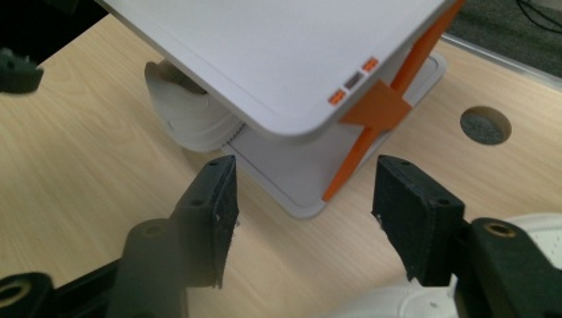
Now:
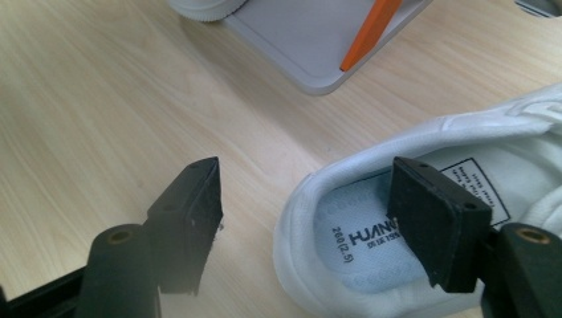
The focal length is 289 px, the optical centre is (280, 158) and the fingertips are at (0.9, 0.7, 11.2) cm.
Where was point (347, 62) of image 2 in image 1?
[329, 193]
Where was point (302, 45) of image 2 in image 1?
[289, 175]
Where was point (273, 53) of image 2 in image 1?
[264, 182]
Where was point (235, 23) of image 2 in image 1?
[229, 151]
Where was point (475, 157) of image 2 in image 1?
out of view
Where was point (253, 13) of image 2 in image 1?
[244, 142]
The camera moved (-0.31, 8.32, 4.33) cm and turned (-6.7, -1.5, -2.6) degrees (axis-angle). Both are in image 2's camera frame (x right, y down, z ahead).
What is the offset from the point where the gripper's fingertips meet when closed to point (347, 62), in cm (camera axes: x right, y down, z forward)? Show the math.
Match in image 1: (329, 193)
Lens distortion: small
Corrected for the turn = (329, 193) rotated by (6.7, 1.5, 2.6) degrees = (336, 161)
Disparity in y = 161 - 62 = 99 px
Pixels from centre = 161 - 158 = 3 px
Depth = (focal length * move down - pixels from centre * move ahead) / disparity = (289 * 8.32 - 3 * 4.33) / 99 = (2404.48 - 12.99) / 99 = 2391.49 / 99 = 24.2 cm
Right of the camera = (x - centre x) * depth / focal length = (347 - 280) * 24.2 / 289 = 5.6 cm
Down from the camera = (y - centre y) * depth / focal length = (62 - 158) * 24.2 / 289 = -8.0 cm
From the fingertips = (right, down, depth) - fingertips = (5.6, -8.0, 24.2) - (0.9, 0.7, 11.2) = (4.7, -8.7, 13.0) cm
Between the fingers? no
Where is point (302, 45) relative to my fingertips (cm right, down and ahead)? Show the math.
Match in image 1: (289, 175)
Lens distortion: small
Corrected for the turn = (289, 175) rotated by (6.7, 1.5, 2.6) degrees = (297, 142)
Disparity in y = 142 - 45 = 97 px
Pixels from centre = 142 - 158 = -16 px
Depth = (focal length * move down - pixels from centre * move ahead) / disparity = (289 * 8.32 - (-16) * 4.33) / 97 = (2404.48 - (-69.28)) / 97 = 2473.76 / 97 = 25.5 cm
Right of the camera = (x - centre x) * depth / focal length = (302 - 280) * 25.5 / 289 = 1.9 cm
Down from the camera = (y - centre y) * depth / focal length = (45 - 158) * 25.5 / 289 = -10.0 cm
From the fingertips = (right, down, depth) - fingertips = (1.9, -10.0, 25.5) - (0.9, 0.7, 11.2) = (1.0, -10.7, 14.3) cm
Between the fingers? no
